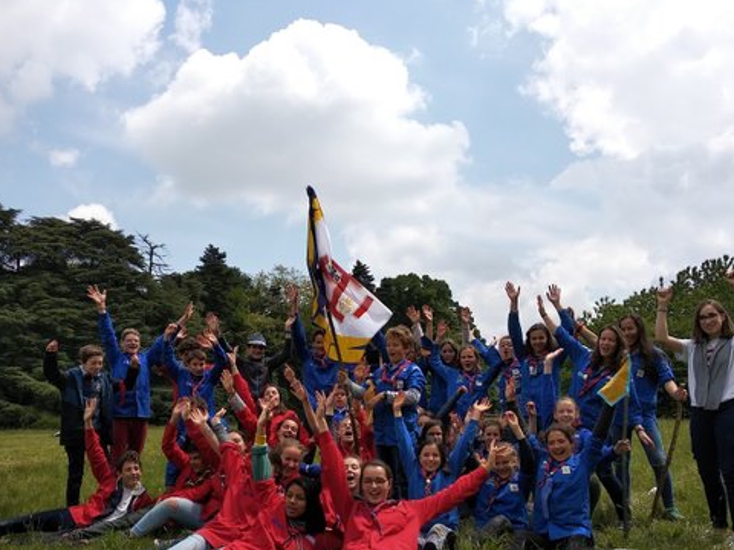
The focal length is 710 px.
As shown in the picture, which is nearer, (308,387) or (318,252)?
(318,252)

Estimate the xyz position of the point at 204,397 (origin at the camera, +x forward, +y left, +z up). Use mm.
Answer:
(9752, 2251, -1702)

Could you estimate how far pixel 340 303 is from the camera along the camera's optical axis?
8273 millimetres

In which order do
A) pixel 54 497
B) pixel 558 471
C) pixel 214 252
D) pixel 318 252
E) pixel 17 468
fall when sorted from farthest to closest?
pixel 214 252, pixel 17 468, pixel 54 497, pixel 318 252, pixel 558 471

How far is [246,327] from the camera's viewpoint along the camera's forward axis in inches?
2386

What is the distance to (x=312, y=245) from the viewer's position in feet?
28.3

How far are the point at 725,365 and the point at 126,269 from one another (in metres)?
50.3

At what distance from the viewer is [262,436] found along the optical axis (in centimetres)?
679

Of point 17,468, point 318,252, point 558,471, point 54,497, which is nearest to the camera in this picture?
point 558,471

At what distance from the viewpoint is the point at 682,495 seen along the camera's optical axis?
9533 mm

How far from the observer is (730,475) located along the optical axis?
6.59 meters

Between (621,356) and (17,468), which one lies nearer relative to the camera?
(621,356)

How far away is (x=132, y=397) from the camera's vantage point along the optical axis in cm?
988

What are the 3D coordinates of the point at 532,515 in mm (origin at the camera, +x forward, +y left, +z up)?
(7104, -1638, -2384)

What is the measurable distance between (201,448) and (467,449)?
2.99 metres

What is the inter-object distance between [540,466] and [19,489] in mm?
8674

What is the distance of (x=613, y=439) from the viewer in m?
8.26

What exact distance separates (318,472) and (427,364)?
4.66 metres

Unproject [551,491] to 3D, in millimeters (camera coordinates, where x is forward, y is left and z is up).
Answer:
(6877, -1759, -2071)

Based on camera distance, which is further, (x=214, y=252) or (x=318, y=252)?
(x=214, y=252)

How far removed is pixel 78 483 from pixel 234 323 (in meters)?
50.6

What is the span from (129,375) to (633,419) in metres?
6.58

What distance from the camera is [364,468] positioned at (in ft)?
21.9
